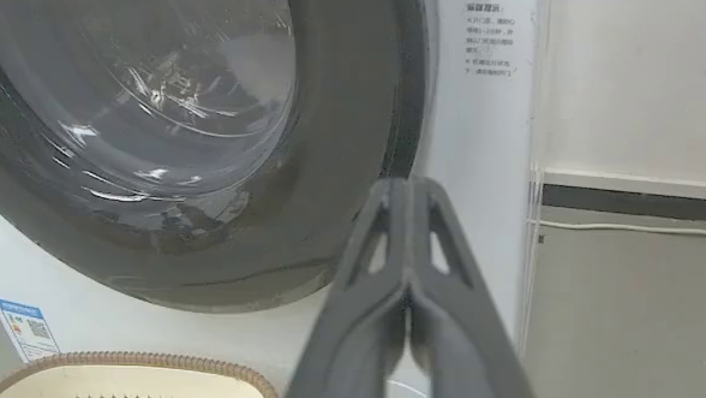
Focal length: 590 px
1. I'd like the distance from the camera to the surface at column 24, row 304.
Somewhere near 69.9 centimetres.
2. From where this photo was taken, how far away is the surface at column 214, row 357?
Depth: 62.6 centimetres.
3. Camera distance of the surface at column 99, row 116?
That's 56.5 centimetres.
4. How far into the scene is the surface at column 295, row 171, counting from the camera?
Close to 41.7 centimetres.
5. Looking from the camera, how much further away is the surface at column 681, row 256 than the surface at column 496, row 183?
45.9 centimetres more distance.
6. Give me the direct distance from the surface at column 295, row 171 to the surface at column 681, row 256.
70.5 centimetres or so.
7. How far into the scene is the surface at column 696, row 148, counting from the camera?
I'd estimate 85.1 centimetres.
